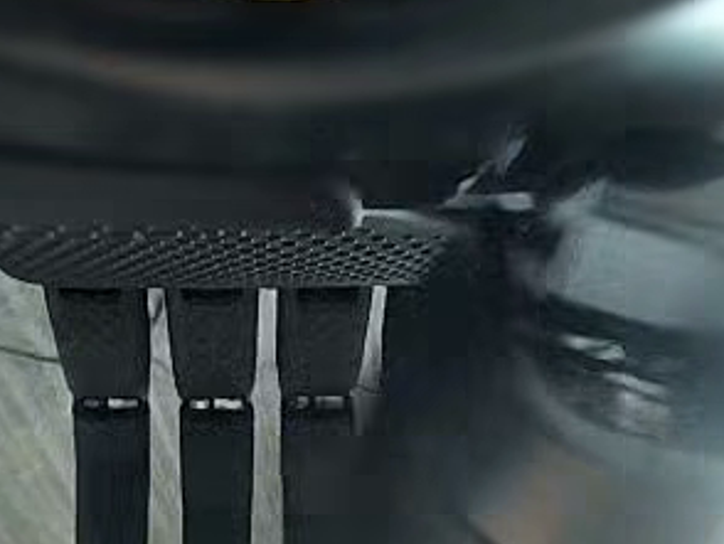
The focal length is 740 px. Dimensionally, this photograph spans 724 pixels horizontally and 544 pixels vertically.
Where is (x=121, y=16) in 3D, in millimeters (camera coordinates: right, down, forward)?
(-15, -16, 49)

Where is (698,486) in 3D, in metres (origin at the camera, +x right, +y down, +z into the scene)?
(0.024, 0.015, 0.054)

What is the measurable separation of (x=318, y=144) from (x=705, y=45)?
24 mm

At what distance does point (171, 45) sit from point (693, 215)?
0.037 metres

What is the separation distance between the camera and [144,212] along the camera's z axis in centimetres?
6.4

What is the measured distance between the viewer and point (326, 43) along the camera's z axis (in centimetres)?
5.1

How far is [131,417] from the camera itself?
147 mm

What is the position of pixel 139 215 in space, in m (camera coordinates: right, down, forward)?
(-0.019, -0.005, 0.065)

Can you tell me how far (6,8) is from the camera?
0.157 ft

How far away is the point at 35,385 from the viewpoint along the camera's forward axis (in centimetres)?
71.0

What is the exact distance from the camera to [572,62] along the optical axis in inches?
2.04

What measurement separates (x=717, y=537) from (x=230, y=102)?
0.046 metres

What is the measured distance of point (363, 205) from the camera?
64 millimetres

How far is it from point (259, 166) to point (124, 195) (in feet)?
0.041

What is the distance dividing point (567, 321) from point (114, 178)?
36 mm

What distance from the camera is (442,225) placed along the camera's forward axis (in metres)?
0.073

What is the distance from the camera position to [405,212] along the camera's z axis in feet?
0.236
